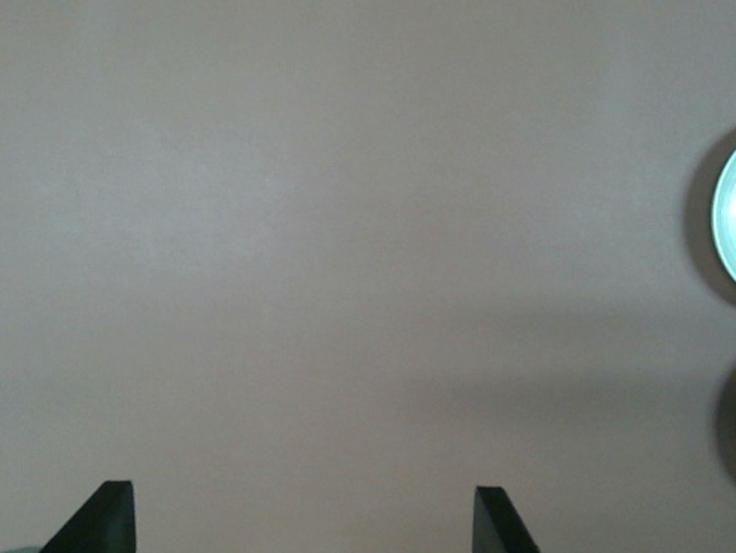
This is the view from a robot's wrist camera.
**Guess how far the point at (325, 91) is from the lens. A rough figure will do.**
565 millimeters.

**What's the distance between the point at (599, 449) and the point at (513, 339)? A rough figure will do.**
141 millimeters.

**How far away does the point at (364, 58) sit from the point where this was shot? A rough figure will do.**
565 millimeters.

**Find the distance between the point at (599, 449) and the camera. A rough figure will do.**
576 millimeters.

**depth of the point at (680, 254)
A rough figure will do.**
572 millimeters.

